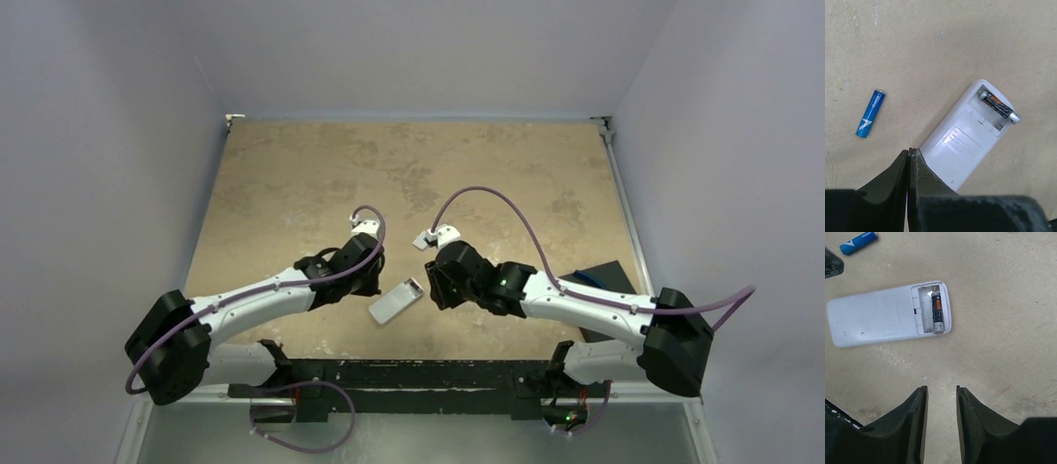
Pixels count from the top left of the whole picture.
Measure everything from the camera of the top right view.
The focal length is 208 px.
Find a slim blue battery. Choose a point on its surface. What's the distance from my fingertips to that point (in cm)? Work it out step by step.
Where the fingertips would meet: pixel (911, 152), depth ~ 14.8 cm
Slim blue battery: pixel (870, 113), depth ~ 17.5 cm
Forward = object depth - fingertip depth = 17.5 - 14.8 = 2.7 cm
Right of the fingertips ~ -3.6 cm
Down from the fingertips ~ -2.8 cm
Straight-line distance = sqrt(forward**2 + right**2 + down**2) = sqrt(2.7**2 + (-3.6)**2 + (-2.8)**2) = 5.3 cm
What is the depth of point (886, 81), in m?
0.182
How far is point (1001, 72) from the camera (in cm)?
20.1
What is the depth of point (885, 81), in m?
0.181
